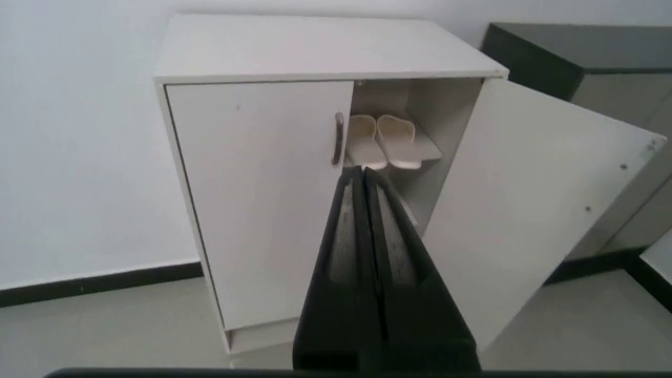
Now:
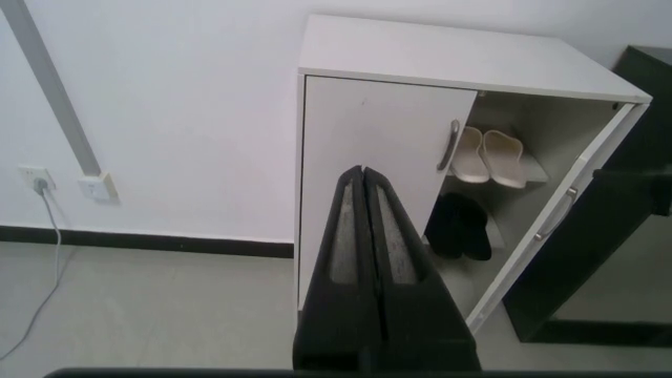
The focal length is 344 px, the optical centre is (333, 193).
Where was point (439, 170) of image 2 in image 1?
[334, 164]
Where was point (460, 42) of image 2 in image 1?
[336, 32]
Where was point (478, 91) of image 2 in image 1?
[355, 81]
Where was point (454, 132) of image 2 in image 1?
[340, 125]
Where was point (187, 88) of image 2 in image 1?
[43, 111]
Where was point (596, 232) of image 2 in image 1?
hidden
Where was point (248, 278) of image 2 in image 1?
[168, 307]
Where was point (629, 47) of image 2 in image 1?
[490, 24]
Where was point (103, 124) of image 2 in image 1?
out of view
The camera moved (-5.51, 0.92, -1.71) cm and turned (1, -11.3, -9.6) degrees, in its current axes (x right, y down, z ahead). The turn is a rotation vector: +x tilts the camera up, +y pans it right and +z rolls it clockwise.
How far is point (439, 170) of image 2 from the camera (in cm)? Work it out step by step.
Match in image 1: (334, 164)
Lens distortion: small
Corrected for the turn = (334, 164) rotated by (-1, 11.3, 9.6) degrees = (407, 176)
Disparity in x = 407 - 439 = -32 px
Pixels from centre = 407 - 333 = 74 px
Depth = (focal length * move right - pixels from centre * move ahead) / disparity = (344 * (-5.51) - 74 * (-1.71)) / (-32) = (-1895.44 - (-126.54)) / (-32) = -1768.9 / (-32) = 55.3 cm
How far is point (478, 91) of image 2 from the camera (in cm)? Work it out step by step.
Match in image 1: (355, 81)
Lens distortion: small
Corrected for the turn = (355, 81) rotated by (-1, 11.3, 9.6) degrees = (443, 95)
Disparity in x = 443 - 478 = -35 px
Pixels from centre = 443 - 333 = 110 px
Depth = (focal length * move right - pixels from centre * move ahead) / disparity = (344 * (-5.51) - 110 * (-1.71)) / (-35) = (-1895.44 - (-188.1)) / (-35) = -1707.34 / (-35) = 48.8 cm
